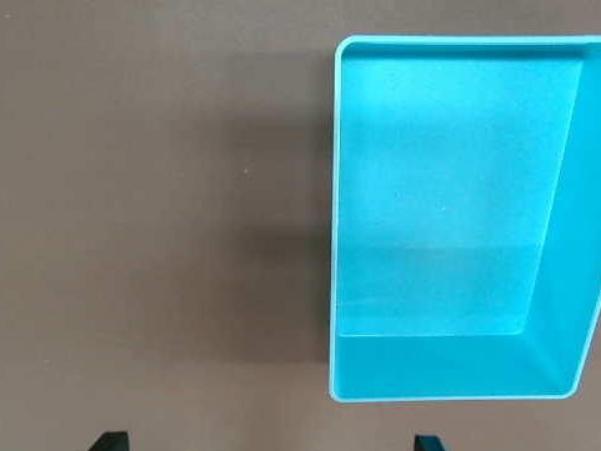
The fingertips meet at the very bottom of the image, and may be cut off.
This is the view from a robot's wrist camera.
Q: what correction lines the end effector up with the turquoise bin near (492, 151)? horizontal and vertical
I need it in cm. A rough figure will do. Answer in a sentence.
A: Slide 19cm right and 14cm up.
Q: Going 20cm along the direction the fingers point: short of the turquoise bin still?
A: yep
